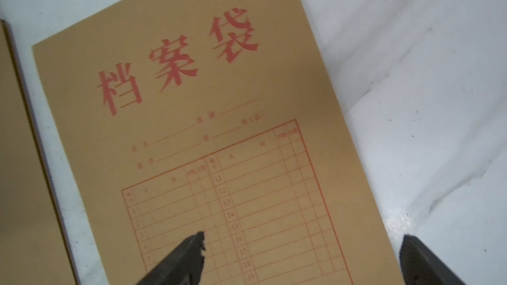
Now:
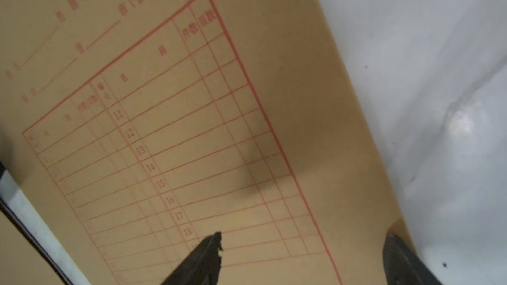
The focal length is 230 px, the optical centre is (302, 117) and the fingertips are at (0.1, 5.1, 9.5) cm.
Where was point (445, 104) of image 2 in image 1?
[428, 204]
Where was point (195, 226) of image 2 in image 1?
[254, 259]
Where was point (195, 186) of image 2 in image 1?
[262, 227]
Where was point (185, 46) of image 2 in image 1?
[277, 142]
